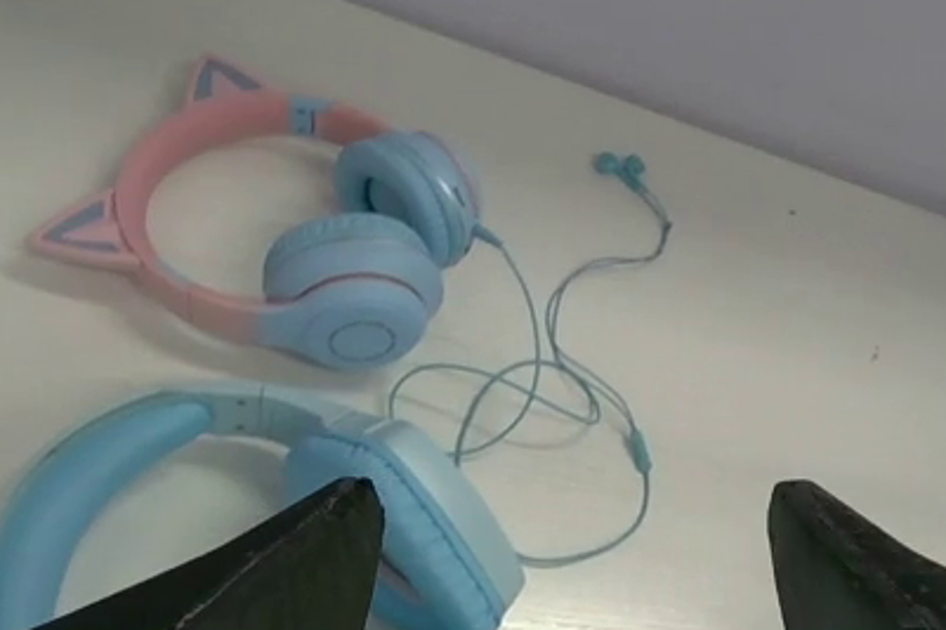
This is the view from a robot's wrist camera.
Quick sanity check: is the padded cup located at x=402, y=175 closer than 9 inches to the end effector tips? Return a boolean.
false
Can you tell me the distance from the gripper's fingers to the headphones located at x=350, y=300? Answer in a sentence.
The headphones located at x=350, y=300 lies roughly 32.2 centimeters from the fingertips.
